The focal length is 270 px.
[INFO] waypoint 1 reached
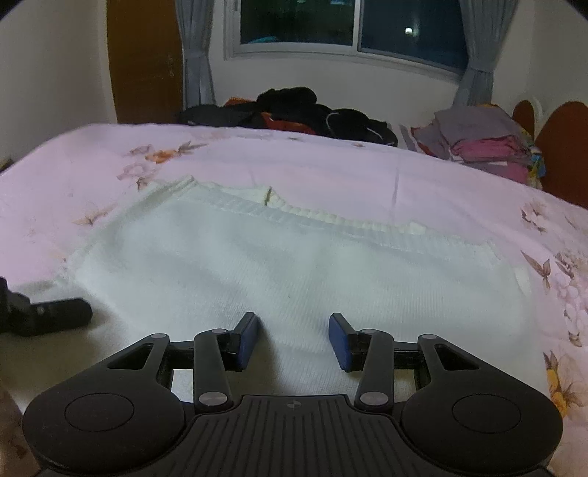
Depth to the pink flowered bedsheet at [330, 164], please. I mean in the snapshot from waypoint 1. around 324 mm
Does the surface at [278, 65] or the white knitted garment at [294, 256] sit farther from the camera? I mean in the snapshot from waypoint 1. the surface at [278, 65]
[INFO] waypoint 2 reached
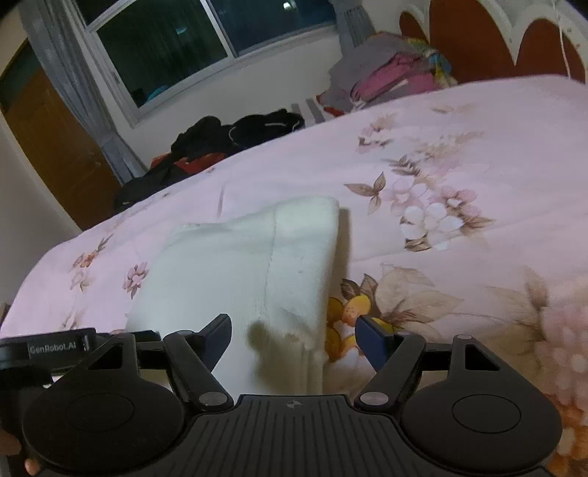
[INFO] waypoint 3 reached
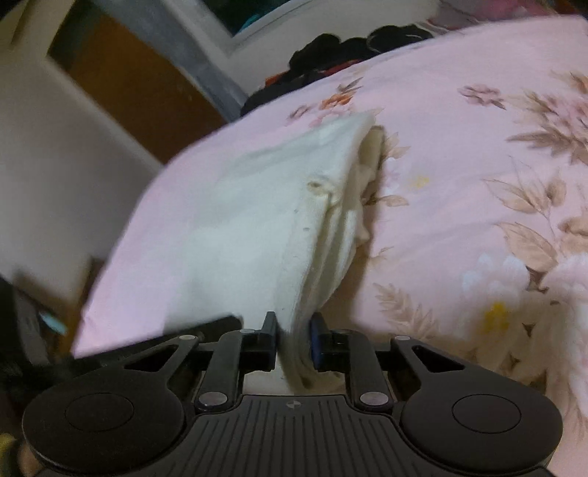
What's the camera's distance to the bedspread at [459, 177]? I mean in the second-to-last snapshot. around 247 mm
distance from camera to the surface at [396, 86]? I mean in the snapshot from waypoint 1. around 1432 mm
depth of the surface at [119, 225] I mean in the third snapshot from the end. around 214 mm
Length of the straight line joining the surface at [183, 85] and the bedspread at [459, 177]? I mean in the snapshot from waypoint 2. around 1931 mm
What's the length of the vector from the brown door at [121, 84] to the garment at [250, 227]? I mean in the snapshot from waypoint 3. around 2392 mm
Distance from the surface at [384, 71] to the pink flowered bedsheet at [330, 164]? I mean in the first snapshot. around 1589 mm
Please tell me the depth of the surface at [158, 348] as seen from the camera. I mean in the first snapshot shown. around 78 mm
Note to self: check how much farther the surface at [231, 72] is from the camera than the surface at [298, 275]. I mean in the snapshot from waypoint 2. around 1308 mm
